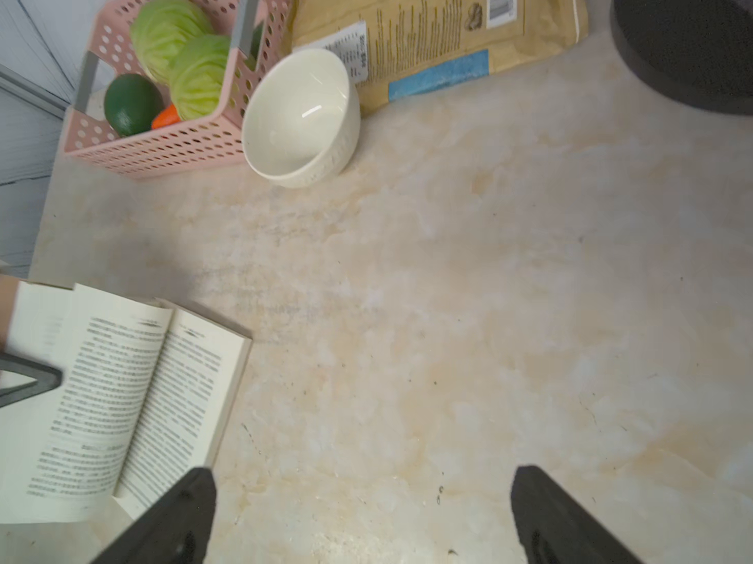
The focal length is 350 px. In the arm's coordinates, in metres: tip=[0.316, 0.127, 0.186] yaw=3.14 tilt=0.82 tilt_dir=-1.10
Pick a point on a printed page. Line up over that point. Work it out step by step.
Printed page: pixel (57, 439)
Where the gripper would land: (472, 400)
Error right in the picture ≈ -0.362 m
Error up in the picture ≈ -0.044 m
Picture right, in the arm's axes = (cos(yaw), sin(yaw)) = (cos(3.14), sin(3.14)) = (-1.000, 0.002)
Picture up, in the arm's axes = (-sin(yaw), cos(yaw)) = (-0.002, -1.000)
Move = error right · picture right + error up · picture up = -0.362 · (-1.000, 0.002) + (-0.044) · (-0.002, -1.000) = (0.362, 0.043) m
New position = tip + move = (0.316, 0.127) + (0.362, 0.043) = (0.678, 0.170) m
Distance to move = √(0.362² + 0.043²) = 0.365 m
Already lined up (within 0.02 m)? 0.365 ≥ 0.02, so no
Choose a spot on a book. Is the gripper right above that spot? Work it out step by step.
Book: pixel (109, 437)
Where the gripper would land: (472, 400)
Error right in the picture ≈ -0.338 m
Error up in the picture ≈ -0.046 m
Picture right, in the arm's axes = (cos(yaw), sin(yaw)) = (cos(3.14), sin(3.14)) = (-1.000, 0.002)
Picture up, in the arm's axes = (-sin(yaw), cos(yaw)) = (-0.002, -1.000)
Move = error right · picture right + error up · picture up = -0.338 · (-1.000, 0.002) + (-0.046) · (-0.002, -1.000) = (0.338, 0.045) m
New position = tip + move = (0.316, 0.127) + (0.338, 0.045) = (0.654, 0.172) m
Distance to move = √(0.338² + 0.045²) = 0.341 m
Lined up (within 0.02 m)? 0.341 ≥ 0.02, so no
